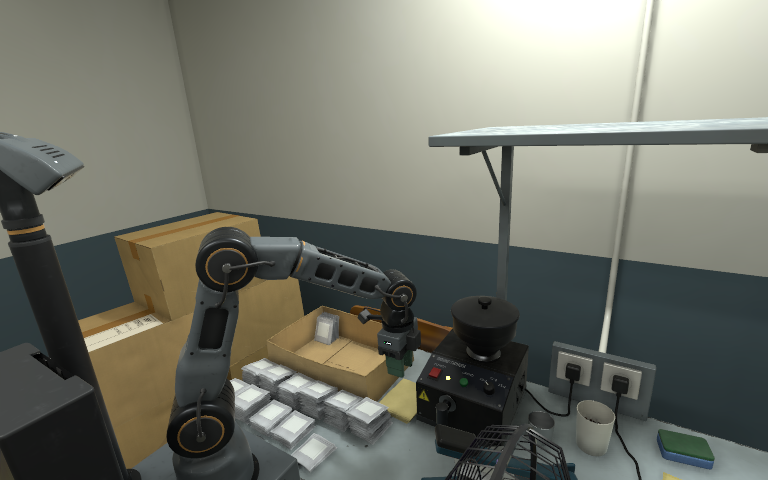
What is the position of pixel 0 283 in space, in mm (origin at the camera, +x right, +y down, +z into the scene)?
(-1650, 187, 1663)

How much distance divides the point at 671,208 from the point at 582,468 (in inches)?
31.47

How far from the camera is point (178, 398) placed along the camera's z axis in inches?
26.60

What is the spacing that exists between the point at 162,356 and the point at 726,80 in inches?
71.61

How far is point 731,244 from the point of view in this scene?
112.0 cm

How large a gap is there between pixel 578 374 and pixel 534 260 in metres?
0.498

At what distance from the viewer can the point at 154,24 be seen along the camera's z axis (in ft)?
6.757

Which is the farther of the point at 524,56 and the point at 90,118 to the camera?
the point at 90,118

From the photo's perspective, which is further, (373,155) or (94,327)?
(373,155)

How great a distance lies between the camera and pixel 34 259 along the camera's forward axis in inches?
24.03

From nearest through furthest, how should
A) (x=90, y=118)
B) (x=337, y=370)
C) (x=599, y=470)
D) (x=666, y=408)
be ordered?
(x=599, y=470) → (x=337, y=370) → (x=666, y=408) → (x=90, y=118)

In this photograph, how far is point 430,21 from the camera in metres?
1.394

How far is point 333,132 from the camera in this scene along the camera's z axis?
176.2 centimetres

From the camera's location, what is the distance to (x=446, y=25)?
1369 millimetres

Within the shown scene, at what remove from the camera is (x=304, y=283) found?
2161 mm

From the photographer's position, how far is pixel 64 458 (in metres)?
0.456

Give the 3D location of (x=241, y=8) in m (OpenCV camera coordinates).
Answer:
(-0.680, -1.104, 1.844)

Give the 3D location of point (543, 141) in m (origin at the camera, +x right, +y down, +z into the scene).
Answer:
(0.260, -0.160, 0.629)

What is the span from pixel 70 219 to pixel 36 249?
5.130ft

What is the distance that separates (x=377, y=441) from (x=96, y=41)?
217.8 centimetres

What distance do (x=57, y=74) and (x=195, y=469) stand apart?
1926mm

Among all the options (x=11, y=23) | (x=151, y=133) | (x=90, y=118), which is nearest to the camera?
(x=11, y=23)

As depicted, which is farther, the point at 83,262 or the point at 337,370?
the point at 83,262
